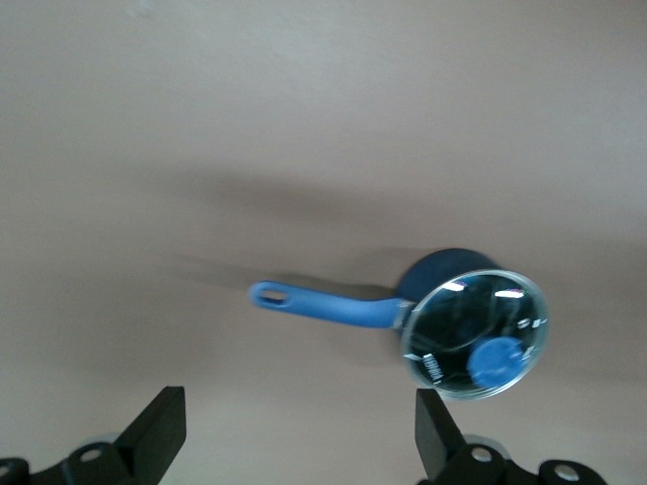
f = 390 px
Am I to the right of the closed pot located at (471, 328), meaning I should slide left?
no
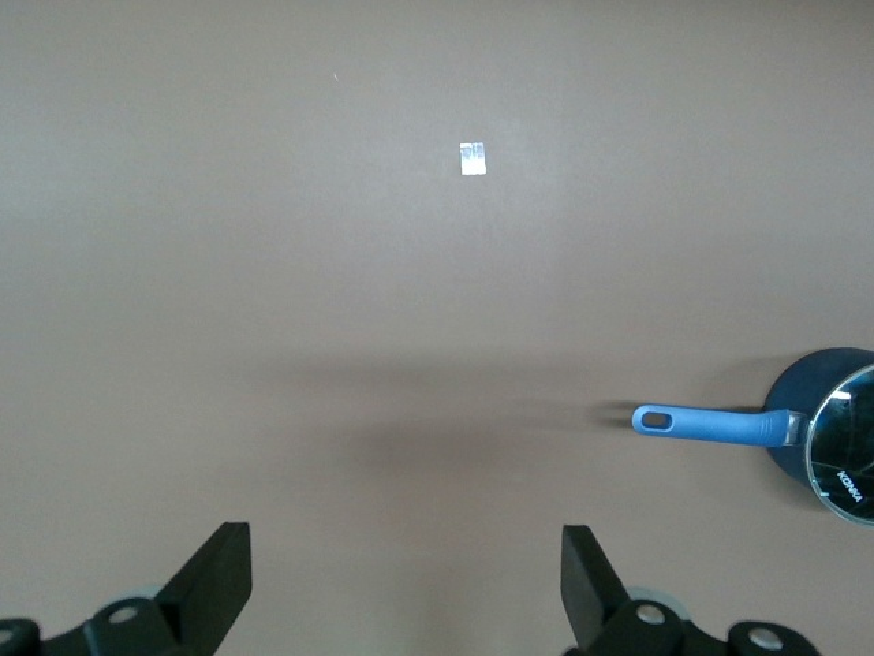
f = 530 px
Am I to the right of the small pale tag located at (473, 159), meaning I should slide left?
no
